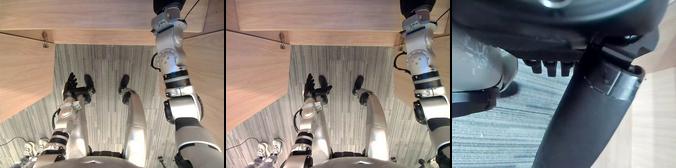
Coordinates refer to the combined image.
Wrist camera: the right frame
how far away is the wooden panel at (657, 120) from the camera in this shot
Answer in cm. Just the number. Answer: 51.0
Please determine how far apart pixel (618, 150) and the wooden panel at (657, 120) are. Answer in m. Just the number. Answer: 0.235
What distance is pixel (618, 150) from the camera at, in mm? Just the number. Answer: 535
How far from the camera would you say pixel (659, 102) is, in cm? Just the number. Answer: 52.5
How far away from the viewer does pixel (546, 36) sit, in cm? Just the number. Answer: 5.5
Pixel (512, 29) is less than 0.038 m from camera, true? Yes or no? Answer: no
